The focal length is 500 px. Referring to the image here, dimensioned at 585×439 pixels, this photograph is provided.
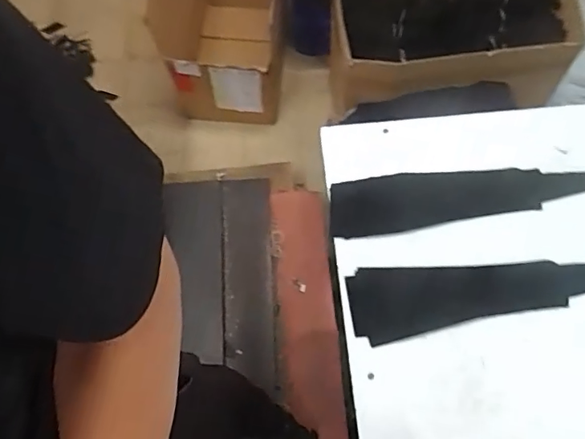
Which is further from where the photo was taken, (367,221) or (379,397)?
(367,221)

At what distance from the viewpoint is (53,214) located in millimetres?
218

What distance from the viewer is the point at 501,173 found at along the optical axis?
2.795 ft

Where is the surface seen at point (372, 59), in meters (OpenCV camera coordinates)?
(0.195, -0.383, 1.231)

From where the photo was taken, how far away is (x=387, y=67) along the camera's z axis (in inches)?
48.94

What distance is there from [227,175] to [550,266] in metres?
1.062

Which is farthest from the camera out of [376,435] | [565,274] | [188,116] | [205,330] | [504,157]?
[188,116]

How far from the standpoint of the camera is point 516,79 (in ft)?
4.186

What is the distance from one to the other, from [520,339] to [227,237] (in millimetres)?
982

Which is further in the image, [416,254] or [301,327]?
[301,327]

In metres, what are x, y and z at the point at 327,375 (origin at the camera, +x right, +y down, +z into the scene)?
(0.098, 0.434, 1.364)

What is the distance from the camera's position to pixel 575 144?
2.777ft

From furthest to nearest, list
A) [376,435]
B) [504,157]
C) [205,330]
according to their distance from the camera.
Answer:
[205,330] → [504,157] → [376,435]

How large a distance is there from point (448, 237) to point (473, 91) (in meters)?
0.656

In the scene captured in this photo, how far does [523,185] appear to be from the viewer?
833 mm

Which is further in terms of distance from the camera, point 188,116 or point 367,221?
point 188,116

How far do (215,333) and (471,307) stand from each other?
840mm

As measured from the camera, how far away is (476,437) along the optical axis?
0.687 meters

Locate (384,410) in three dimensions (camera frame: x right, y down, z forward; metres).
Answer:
(0.135, 0.280, 0.713)

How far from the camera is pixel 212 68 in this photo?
1586 mm

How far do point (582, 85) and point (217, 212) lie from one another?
3.884 ft

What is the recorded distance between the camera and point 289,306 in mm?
1469

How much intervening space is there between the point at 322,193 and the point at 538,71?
2.316 feet
